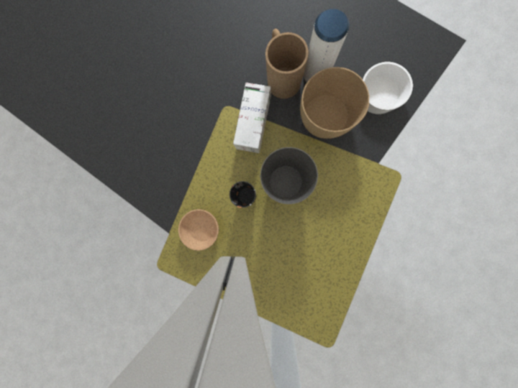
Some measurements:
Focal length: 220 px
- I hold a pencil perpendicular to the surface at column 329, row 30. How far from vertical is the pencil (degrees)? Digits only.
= 0
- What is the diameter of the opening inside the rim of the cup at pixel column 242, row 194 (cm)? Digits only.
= 4.5
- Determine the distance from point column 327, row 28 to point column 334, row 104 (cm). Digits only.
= 14.7
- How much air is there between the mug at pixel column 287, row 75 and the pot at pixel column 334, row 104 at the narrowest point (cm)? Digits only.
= 2.1
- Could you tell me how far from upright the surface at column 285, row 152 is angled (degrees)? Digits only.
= 8
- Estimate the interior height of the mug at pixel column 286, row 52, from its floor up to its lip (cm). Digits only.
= 9.0
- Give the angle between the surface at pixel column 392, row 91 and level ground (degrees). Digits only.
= 0
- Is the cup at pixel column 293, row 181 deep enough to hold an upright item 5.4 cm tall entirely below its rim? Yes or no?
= Yes.
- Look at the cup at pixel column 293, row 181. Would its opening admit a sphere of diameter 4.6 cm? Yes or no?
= Yes.
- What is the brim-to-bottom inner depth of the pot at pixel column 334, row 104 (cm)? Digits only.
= 7.2
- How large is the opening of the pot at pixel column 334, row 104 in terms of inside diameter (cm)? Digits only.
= 11.1
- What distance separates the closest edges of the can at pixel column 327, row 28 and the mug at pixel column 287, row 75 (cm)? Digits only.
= 0.5
